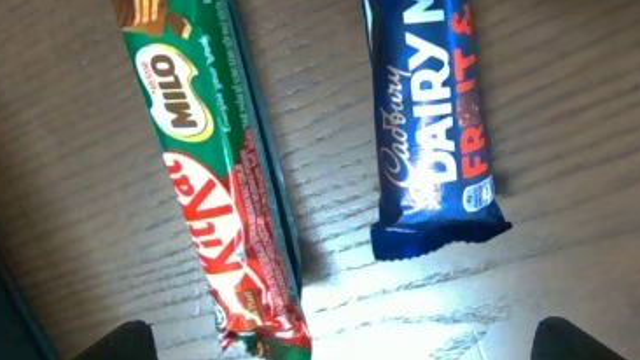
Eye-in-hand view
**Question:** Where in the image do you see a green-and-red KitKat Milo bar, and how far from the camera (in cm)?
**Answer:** <203, 144>, 15 cm

